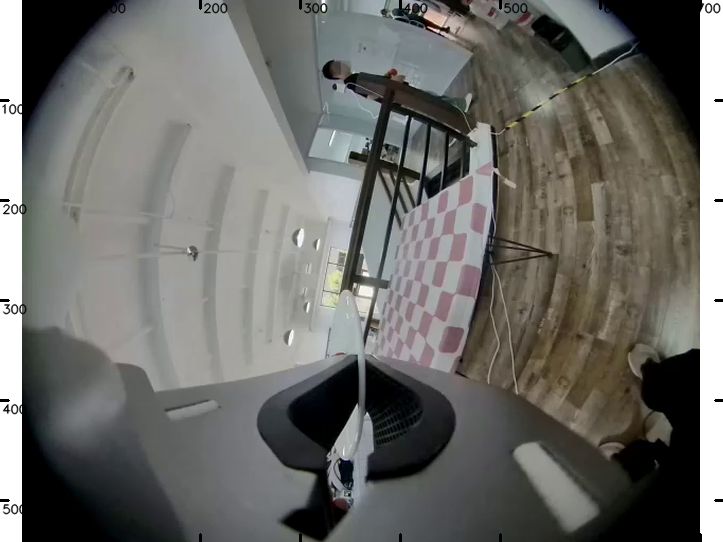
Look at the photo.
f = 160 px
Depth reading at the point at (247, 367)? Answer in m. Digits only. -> 3.908
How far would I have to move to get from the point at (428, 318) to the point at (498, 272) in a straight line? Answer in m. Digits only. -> 0.883
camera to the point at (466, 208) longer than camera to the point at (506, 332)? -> no
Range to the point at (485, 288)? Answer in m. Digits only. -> 1.045
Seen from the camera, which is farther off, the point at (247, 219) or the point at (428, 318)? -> point at (247, 219)
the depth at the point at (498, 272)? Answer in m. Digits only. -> 0.947
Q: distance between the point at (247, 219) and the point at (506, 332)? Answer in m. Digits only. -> 4.916
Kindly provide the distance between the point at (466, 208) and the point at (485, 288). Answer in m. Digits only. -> 0.950
